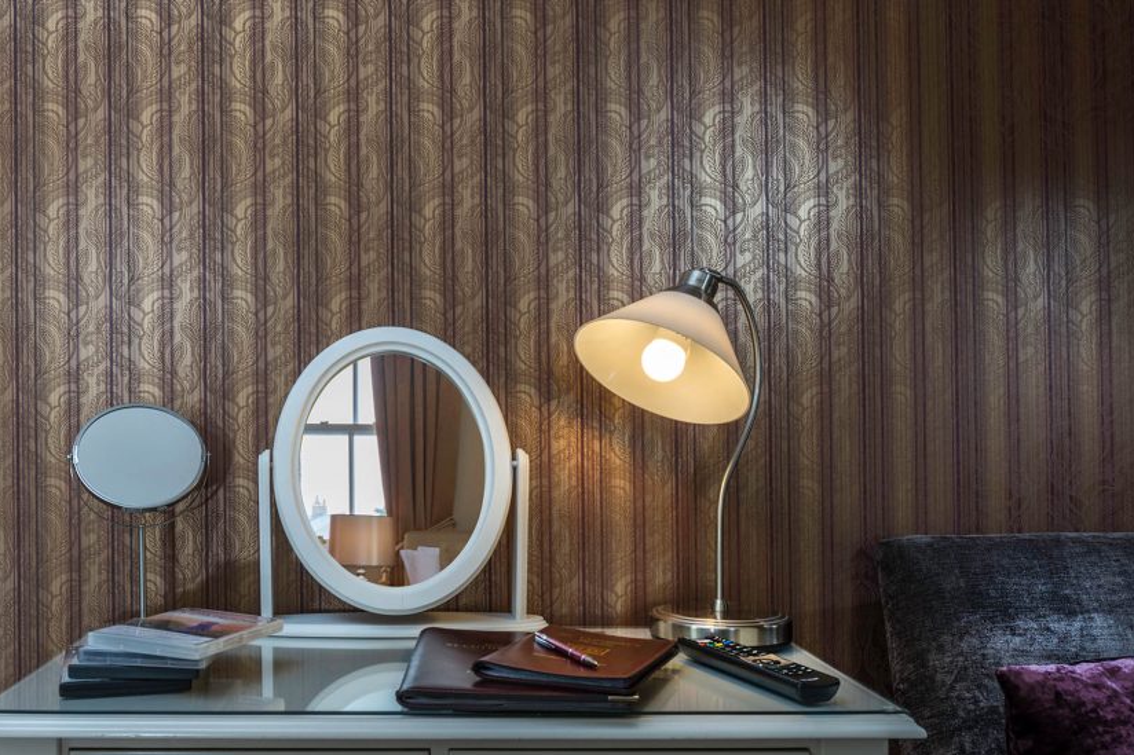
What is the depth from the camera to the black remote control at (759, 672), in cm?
124.2
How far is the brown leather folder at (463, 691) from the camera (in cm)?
112.2
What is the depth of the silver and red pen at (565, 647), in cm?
121.8
